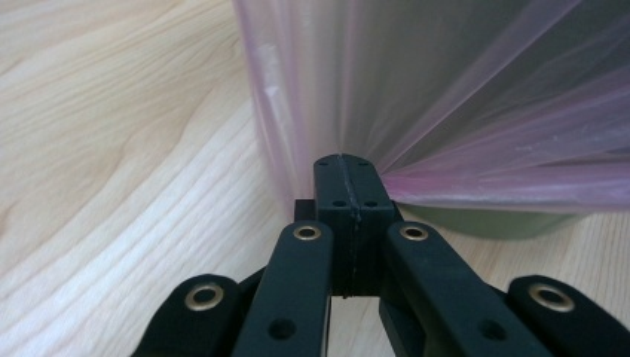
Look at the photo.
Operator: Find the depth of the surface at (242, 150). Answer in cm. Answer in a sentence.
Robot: From the lens, the surface at (242, 150) is about 16.7 cm away.
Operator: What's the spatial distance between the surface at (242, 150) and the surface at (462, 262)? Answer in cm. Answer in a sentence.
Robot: A string stretched from the surface at (242, 150) to the surface at (462, 262) would measure 12.5 cm.
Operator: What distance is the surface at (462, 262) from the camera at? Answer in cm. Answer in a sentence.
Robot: Along the camera's viewing axis, the surface at (462, 262) is 6.6 cm out.
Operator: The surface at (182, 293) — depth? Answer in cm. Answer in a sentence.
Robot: From the lens, the surface at (182, 293) is about 6.1 cm away.
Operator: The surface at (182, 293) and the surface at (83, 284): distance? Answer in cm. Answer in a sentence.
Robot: The 3D distance between the surface at (182, 293) and the surface at (83, 284) comes to 8.8 cm.
